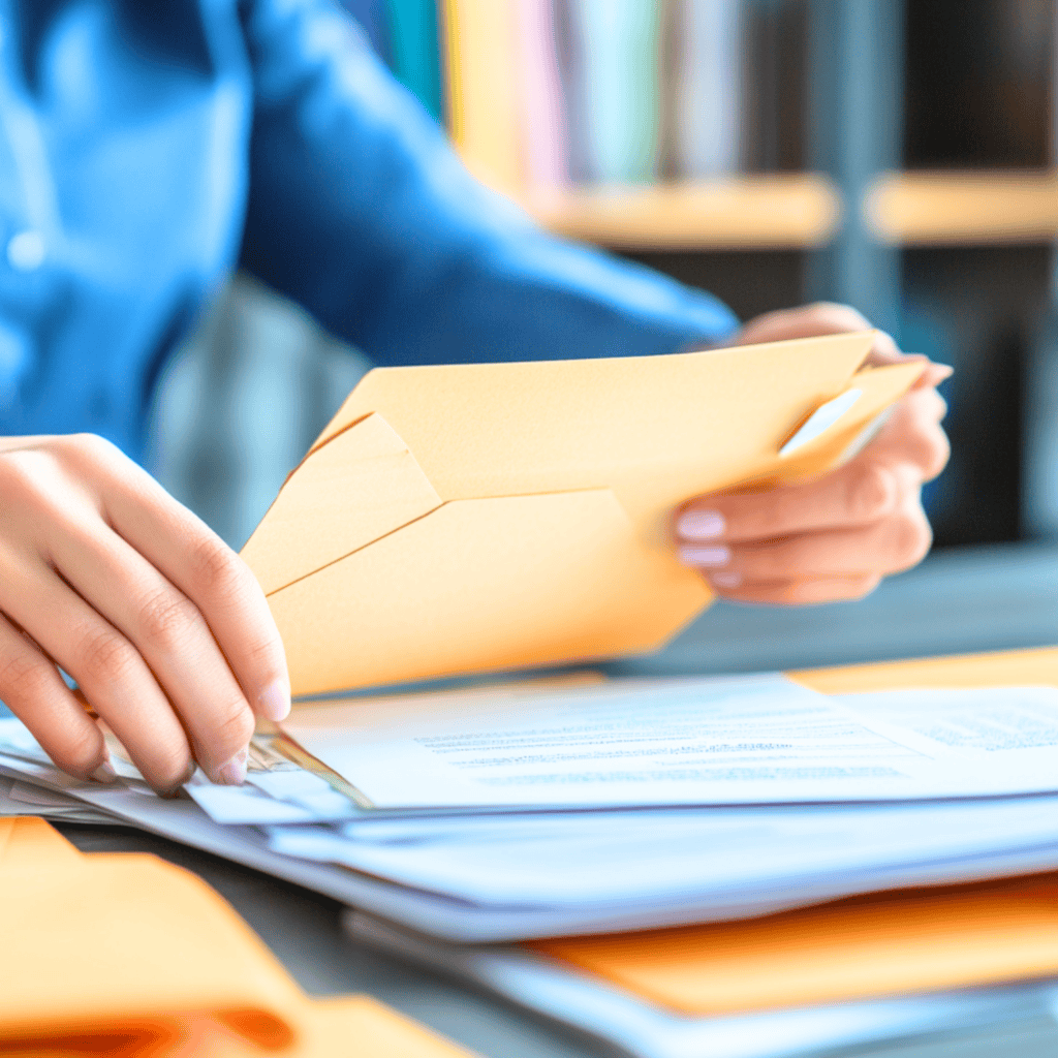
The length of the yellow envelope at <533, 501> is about 220 millimetres.
